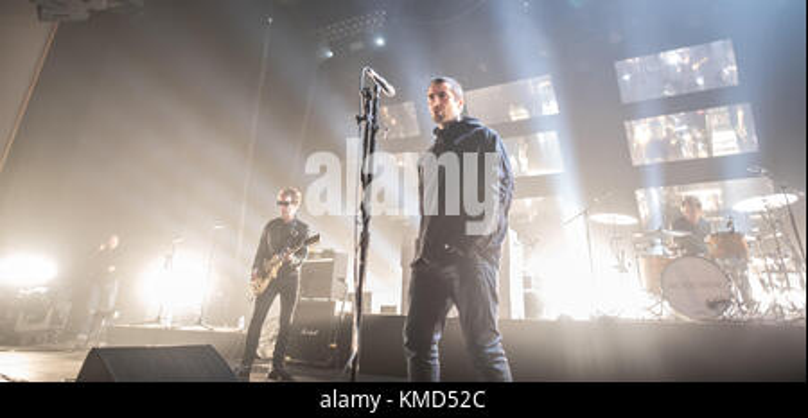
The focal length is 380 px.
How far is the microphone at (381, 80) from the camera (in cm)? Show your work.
Edge pixels: (364, 67), (395, 95)
True span across the view ≈ 24.2 cm
Span in the image = √((395 - 364)² + (95 - 67)²) = 42 px
Depth = focal length × true span / span in the image = 380 × 24.2 / 42 = 219.0 cm
